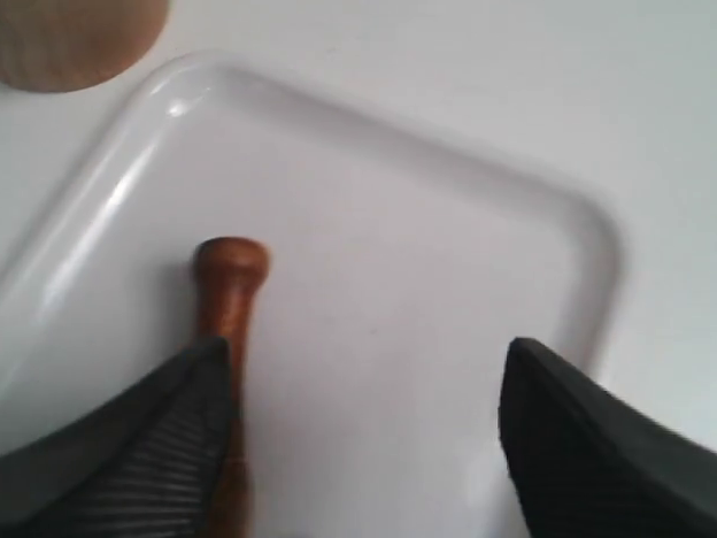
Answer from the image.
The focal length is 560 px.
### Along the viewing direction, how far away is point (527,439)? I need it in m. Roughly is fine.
0.10 m

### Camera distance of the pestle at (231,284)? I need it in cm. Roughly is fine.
18 cm

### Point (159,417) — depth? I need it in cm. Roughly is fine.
8 cm

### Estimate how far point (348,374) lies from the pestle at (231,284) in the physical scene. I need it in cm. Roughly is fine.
5 cm

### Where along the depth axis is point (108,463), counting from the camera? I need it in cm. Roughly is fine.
7 cm

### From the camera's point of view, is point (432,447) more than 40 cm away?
Nope

